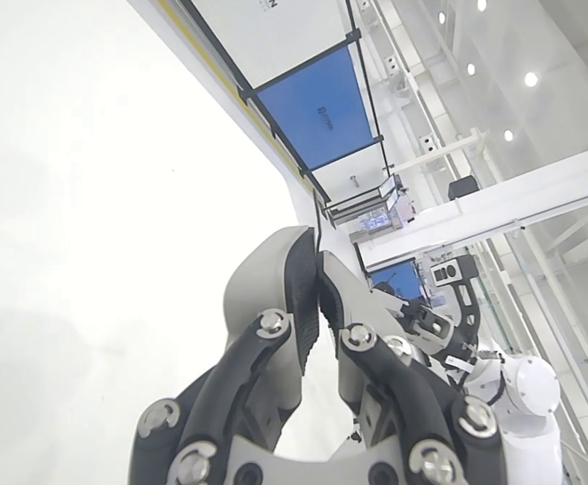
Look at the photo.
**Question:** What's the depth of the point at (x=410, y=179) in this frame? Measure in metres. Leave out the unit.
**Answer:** 5.11

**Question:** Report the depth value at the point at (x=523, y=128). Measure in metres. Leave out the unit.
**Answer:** 4.09

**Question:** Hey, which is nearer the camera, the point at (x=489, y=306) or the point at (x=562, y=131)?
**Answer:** point at (x=562, y=131)

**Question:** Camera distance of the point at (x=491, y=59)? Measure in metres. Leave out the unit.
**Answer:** 4.25

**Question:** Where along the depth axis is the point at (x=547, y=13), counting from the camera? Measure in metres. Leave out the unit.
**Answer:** 3.34

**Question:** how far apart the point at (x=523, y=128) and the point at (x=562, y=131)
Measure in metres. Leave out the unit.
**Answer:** 0.58

